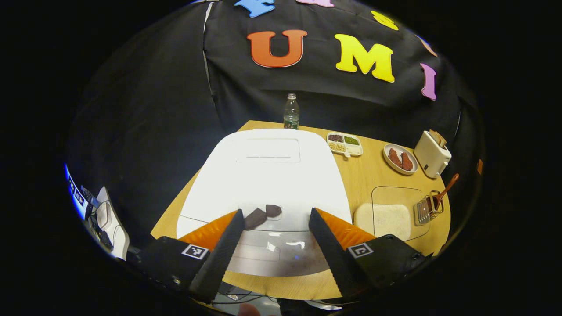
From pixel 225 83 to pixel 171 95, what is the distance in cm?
33.1

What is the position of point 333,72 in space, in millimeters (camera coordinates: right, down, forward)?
(257, -481, 517)

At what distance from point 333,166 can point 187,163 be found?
2.586ft

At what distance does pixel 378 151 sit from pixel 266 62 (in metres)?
0.72

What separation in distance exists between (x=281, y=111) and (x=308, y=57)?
37.0cm

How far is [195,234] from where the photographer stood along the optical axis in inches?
3.42

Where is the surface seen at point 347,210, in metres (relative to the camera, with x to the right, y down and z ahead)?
(0.081, 0.071, 0.147)

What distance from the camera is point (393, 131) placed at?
22.99 inches

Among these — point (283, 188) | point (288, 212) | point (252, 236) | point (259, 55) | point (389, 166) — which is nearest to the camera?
point (252, 236)

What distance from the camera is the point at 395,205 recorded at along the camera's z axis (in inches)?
10.23

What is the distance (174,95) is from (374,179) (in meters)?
0.95

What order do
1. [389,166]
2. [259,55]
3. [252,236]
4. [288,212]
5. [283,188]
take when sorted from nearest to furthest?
1. [252,236]
2. [288,212]
3. [283,188]
4. [389,166]
5. [259,55]

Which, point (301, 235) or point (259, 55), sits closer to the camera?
point (301, 235)

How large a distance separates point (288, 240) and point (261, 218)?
0.135 feet

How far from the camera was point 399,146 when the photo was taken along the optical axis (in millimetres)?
470

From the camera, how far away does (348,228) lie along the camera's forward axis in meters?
0.10

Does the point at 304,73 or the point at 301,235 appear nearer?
the point at 301,235

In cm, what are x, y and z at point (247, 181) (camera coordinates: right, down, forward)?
(-4.6, 3.4, 19.1)

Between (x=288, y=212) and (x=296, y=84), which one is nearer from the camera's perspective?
(x=288, y=212)

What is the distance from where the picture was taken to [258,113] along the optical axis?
2.453ft

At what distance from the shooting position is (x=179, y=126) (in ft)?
1.90

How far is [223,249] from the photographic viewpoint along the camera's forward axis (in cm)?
8.0

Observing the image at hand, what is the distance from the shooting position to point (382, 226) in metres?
0.23
